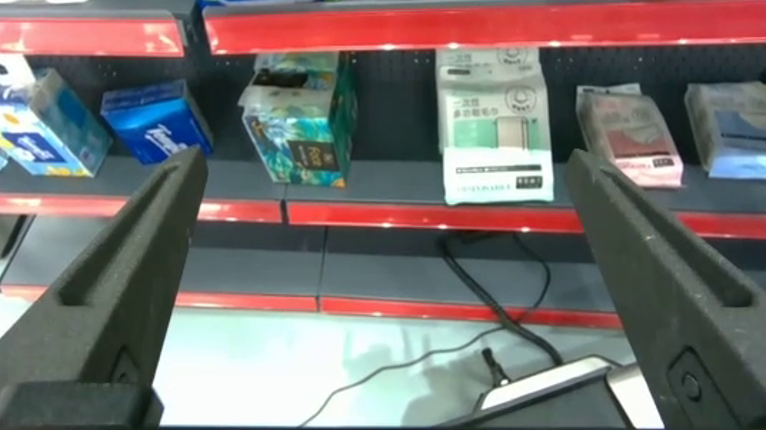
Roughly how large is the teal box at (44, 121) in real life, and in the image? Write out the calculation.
True size ≈ 15.8 cm
Edge pixels: (10, 156), (73, 92)
Apparent size = √((73 − 10)² + (156 − 92)²) = 90 px
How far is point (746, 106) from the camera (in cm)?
79.8
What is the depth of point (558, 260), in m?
1.085
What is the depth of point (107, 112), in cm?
74.9
